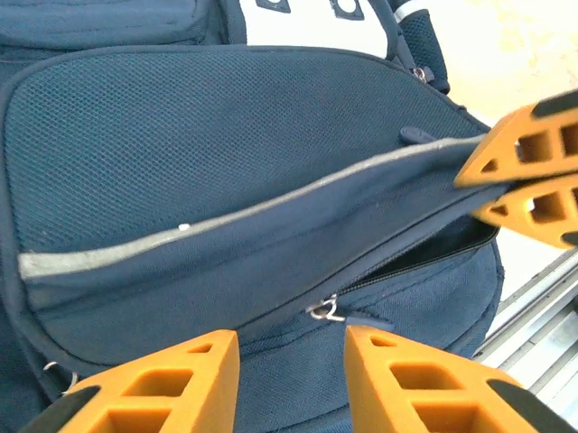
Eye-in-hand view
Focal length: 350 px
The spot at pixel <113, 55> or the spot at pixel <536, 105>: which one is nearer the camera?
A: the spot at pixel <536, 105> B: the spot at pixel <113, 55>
A: the spot at pixel <536, 105>
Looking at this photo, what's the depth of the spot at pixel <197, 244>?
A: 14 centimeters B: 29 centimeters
A: 14 centimeters
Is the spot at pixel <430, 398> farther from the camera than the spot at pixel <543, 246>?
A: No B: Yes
A: No
